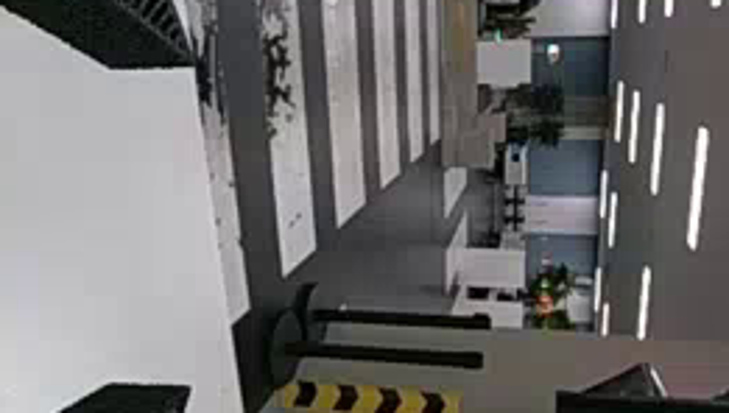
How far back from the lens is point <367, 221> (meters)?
About 3.941m
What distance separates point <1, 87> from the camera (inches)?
About 17.1in
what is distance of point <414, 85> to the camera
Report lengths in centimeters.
About 525.0cm
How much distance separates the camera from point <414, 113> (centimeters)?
About 528.2cm
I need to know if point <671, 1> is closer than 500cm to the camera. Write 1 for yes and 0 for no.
0
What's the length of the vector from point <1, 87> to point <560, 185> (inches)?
About 583.3in
